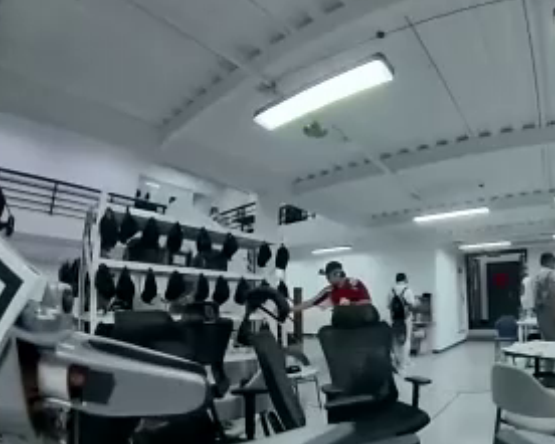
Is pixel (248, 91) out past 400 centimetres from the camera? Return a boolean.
False
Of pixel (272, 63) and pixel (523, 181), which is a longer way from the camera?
Pixel (523, 181).
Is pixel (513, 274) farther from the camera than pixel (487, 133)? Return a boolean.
True
